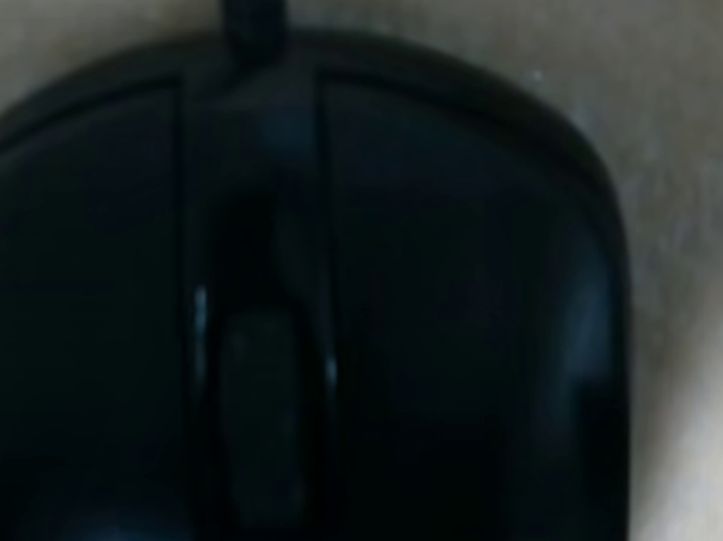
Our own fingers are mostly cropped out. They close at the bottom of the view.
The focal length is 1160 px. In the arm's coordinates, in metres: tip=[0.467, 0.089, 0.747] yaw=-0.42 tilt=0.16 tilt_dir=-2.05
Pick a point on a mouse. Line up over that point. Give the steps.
Mouse: at (270, 335)
Spot straight below the gripper: (401, 489)
Gap right in the image: about -0.011 m
Gap up in the image: about 0.035 m
Image right, in the arm's axes = (cos(yaw), sin(yaw)) = (cos(-0.42), sin(-0.42)) = (0.913, -0.408)
Image up, in the arm's axes = (-sin(yaw), cos(yaw)) = (0.408, 0.913)
Move = gap right * image right + gap up * image up = -0.011 * (0.913, -0.408) + 0.035 * (0.408, 0.913) = (0.004, 0.036) m
New position = tip + move = (0.467, 0.089) + (0.004, 0.036) = (0.471, 0.125) m
Length of the move = sqrt(0.004^2 + 0.036^2) = 0.036 m
Lined up before the move (within 0.02 m)? 0.036 >= 0.02, so no
